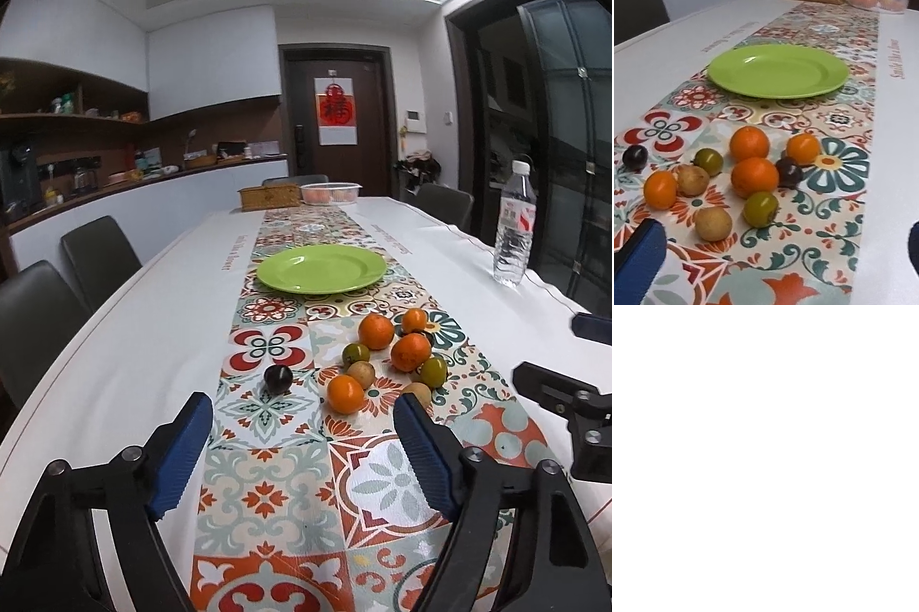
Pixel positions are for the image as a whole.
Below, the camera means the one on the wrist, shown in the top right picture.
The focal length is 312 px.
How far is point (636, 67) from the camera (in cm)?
51.9
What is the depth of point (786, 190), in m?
0.276
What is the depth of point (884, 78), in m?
0.505
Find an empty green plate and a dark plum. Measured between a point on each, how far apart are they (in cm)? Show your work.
Empty green plate: pixel (777, 72), depth ≈ 48.8 cm
Dark plum: pixel (635, 157), depth ≈ 27.8 cm
Gap in the image plane ≈ 17.7 cm
Depth gap = 48.8 − 27.8 = 21.0 cm
Distance = √(gap in the image plane² + depth gap²) = √(17.7² + 21.0²) = 27.5 cm
